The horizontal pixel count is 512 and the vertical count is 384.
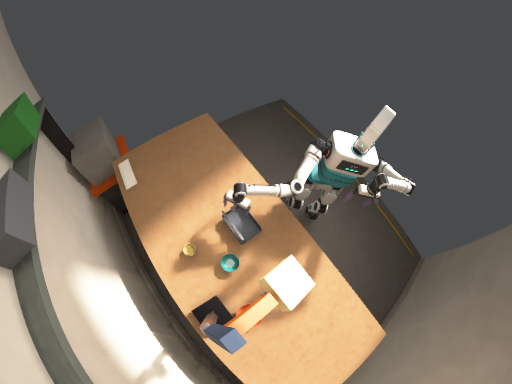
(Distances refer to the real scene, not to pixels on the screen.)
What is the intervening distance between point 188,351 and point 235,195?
62.17 inches

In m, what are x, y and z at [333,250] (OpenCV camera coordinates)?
(0.911, 0.688, 2.093)

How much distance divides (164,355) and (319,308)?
1.139 metres

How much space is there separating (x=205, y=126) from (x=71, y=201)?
1261 mm

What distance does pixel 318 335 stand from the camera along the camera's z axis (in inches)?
37.59

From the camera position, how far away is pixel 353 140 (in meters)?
1.087

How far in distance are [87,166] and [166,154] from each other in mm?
719

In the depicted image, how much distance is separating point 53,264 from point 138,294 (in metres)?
0.915

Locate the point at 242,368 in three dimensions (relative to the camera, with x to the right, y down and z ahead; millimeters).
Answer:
(-80, 1049, 817)

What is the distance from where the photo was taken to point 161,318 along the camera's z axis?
135.3 cm

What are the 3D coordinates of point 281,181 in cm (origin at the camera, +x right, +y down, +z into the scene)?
(31.8, -13.1, 240.6)

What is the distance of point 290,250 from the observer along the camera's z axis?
3.908 ft

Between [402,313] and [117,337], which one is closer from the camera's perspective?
[117,337]

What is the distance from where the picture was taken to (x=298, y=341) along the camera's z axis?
930mm

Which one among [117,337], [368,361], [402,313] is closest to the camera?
[117,337]

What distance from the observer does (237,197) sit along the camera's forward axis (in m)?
0.972

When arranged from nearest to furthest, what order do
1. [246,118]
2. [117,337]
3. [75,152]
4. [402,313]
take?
[117,337], [75,152], [402,313], [246,118]

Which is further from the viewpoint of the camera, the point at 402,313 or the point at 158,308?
the point at 402,313

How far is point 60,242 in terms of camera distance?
65.9cm

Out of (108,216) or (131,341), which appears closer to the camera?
(131,341)

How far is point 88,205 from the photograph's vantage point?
1.241 metres

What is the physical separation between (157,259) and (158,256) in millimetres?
20

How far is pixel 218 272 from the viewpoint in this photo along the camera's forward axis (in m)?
1.075
